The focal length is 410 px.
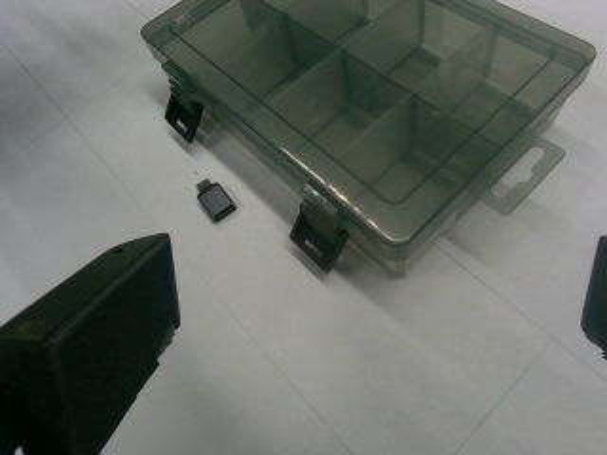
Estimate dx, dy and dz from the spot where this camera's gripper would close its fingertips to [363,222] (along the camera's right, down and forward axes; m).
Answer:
(0.004, -0.008, 0.049)

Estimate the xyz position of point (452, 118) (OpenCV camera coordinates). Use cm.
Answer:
(6.7, -4.9, 17.9)

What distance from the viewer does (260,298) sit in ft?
0.671

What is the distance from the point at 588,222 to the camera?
185 mm

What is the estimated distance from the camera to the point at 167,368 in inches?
7.82

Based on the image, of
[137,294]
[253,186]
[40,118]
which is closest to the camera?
[137,294]

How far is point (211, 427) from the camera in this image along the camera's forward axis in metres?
0.183

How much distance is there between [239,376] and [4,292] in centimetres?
14.5

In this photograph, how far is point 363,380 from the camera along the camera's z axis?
17.7 cm

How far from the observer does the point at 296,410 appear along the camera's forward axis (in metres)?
0.178

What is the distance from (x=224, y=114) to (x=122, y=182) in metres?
0.087

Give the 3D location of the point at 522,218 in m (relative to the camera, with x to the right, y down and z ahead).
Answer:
(0.108, -0.004, 0.193)

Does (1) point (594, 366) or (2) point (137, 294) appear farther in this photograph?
(1) point (594, 366)

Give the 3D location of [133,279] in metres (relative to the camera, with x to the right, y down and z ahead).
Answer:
(-0.030, 0.009, 0.077)

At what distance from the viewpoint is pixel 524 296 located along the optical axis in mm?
177

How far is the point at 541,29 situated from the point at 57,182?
286mm

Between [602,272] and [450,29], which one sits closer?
[602,272]

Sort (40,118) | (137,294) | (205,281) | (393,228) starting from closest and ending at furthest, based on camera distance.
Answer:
(137,294) < (393,228) < (205,281) < (40,118)

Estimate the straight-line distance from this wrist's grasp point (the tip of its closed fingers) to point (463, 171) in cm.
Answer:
7.3

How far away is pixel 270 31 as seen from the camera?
235mm

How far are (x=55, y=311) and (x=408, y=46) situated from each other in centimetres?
24.4

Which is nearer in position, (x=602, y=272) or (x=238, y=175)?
(x=602, y=272)

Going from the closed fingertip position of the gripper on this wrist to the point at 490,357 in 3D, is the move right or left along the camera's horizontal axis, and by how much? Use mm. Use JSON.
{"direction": "right", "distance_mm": 61}

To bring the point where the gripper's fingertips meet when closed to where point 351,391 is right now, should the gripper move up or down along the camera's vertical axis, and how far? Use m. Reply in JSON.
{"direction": "down", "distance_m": 0.064}

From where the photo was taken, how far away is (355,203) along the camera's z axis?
16.3 centimetres

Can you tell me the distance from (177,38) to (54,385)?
0.720 feet

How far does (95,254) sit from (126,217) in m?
0.026
